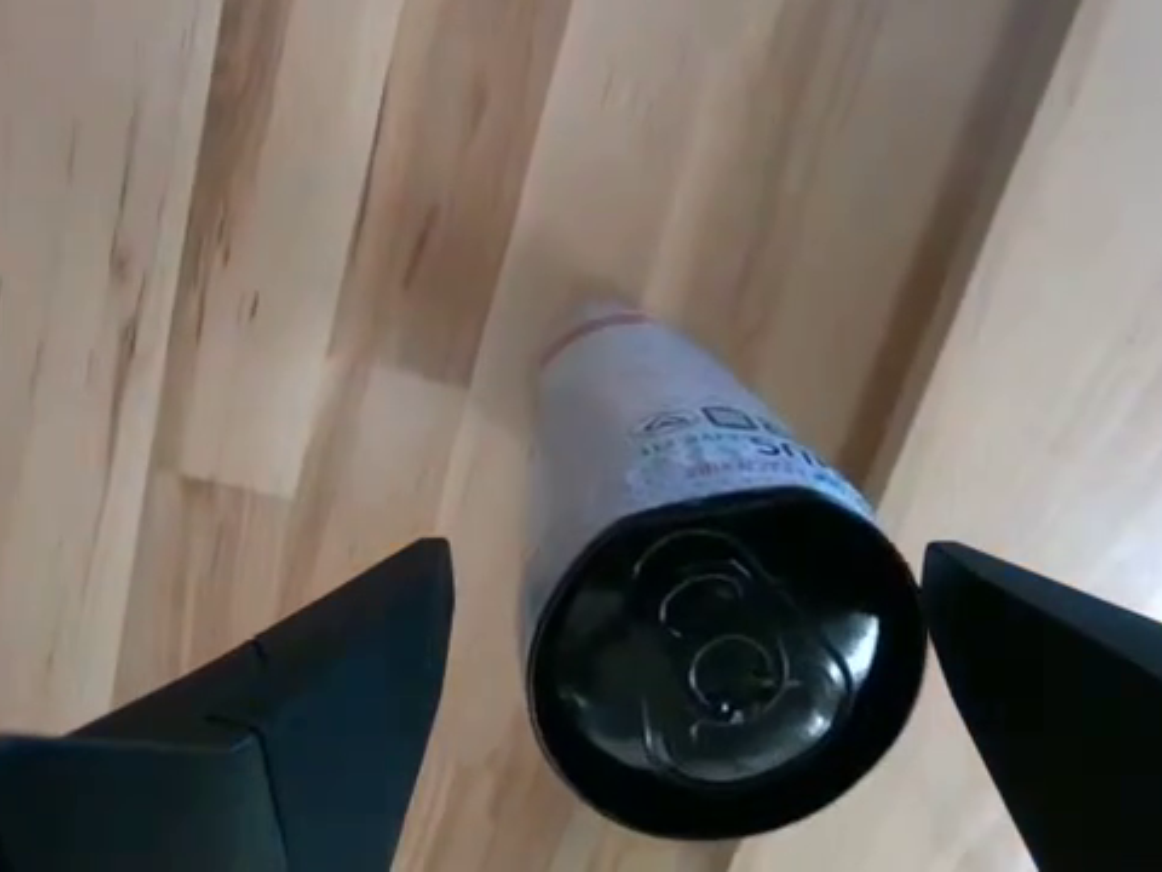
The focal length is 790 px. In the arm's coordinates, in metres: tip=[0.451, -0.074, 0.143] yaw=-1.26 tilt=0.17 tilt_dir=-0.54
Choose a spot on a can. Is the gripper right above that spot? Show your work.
Can: at (722, 626)
Where the gripper would land: (707, 571)
Error right in the image ≈ 0.001 m
Error up in the image ≈ -0.004 m
Image right, in the arm's axes = (cos(yaw), sin(yaw)) = (cos(-1.26), sin(-1.26)) = (0.306, -0.952)
Image up, in the arm's axes = (-sin(yaw), cos(yaw)) = (0.952, 0.306)
Move = error right * image right + error up * image up = 0.001 * (0.306, -0.952) + (-0.004) * (0.952, 0.306) = (-0.004, -0.002) m
Target = tip + move = (0.451, -0.074) + (-0.004, -0.002) = (0.447, -0.076) m
Length of the move = sqrt((-0.004)^2 + (-0.002)^2) = 0.004 m
Lined up (within 0.02 m)? 0.004 < 0.02, so yes
